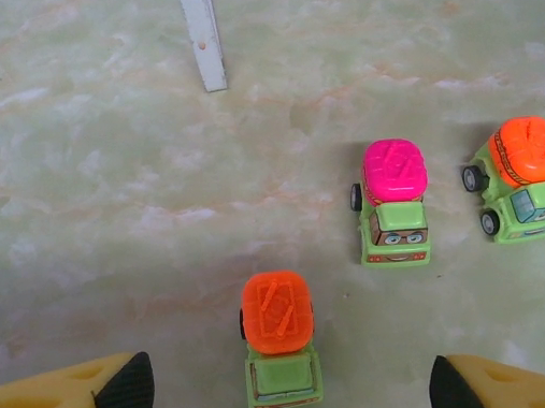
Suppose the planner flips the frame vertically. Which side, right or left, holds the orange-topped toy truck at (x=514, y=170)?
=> Right.
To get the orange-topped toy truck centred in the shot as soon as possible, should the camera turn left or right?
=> Right.
